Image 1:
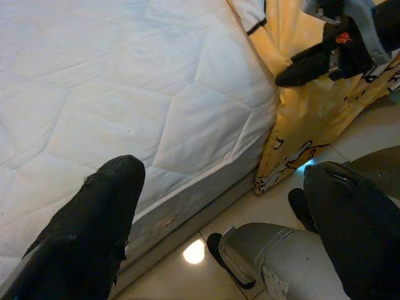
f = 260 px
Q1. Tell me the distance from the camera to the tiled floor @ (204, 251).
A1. That's 80.2 cm.

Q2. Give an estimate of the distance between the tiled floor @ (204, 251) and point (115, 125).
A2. My estimate is 61.4 cm.

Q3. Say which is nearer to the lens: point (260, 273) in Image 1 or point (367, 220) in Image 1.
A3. The nearer one is point (367, 220) in Image 1.

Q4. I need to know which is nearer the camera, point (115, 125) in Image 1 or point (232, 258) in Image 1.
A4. point (115, 125) in Image 1

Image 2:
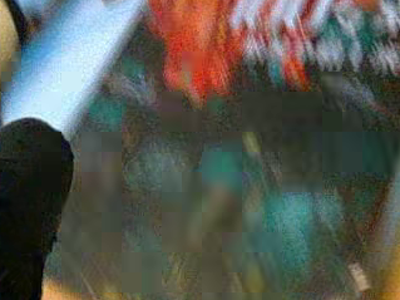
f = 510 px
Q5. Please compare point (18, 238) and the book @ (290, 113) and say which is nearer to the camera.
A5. Point (18, 238) is closest.

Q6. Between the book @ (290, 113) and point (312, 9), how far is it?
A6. approx 4.9 cm

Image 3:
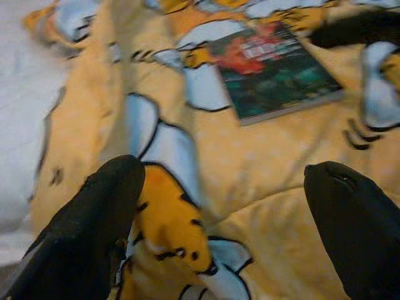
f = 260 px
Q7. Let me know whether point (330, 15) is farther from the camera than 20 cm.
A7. Yes

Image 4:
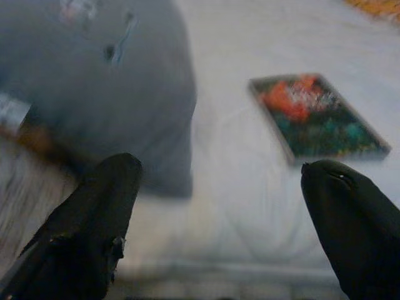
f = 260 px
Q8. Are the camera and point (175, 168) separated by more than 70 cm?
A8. No

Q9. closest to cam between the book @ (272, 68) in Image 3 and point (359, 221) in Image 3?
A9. It's point (359, 221) in Image 3.

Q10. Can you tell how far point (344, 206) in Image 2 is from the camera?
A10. Maybe 15.6 cm.

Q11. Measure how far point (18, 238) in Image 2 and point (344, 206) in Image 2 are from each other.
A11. I'd say 10.6 cm.

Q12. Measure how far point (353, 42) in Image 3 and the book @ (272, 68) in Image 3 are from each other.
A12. 14.5 cm or so.

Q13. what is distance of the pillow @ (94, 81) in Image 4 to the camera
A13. That's 21.0 cm.

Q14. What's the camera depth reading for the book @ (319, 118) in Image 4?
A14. 40.8 cm or so.

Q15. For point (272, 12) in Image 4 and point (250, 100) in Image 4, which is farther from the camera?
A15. Point (272, 12) in Image 4, it's more distant.

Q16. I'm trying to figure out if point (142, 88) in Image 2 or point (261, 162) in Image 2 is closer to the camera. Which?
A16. I'd say point (261, 162) in Image 2.

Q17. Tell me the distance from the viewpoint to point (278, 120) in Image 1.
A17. Somewhere near 39.4 cm.

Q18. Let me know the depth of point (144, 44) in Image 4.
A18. Roughly 24.7 cm.

